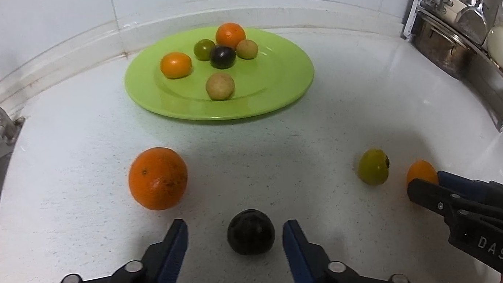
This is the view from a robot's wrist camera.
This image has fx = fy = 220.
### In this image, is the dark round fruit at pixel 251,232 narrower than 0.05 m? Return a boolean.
true

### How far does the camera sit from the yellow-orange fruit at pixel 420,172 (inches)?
Roughly 5.4 in.

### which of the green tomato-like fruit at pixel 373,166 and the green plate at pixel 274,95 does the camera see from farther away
That's the green plate.

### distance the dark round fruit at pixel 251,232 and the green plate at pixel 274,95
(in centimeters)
About 13.2 cm, straight-line.

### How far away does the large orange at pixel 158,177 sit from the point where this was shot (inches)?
The depth is 5.0 in.

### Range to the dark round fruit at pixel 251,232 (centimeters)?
About 11.8 cm.

